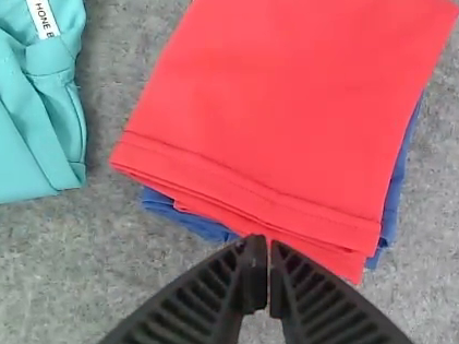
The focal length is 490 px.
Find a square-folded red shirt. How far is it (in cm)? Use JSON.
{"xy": [268, 120], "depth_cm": 24.9}
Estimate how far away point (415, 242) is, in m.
0.323
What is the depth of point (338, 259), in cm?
24.7
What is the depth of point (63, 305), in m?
0.272
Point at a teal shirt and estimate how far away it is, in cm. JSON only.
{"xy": [14, 126], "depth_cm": 25.7}
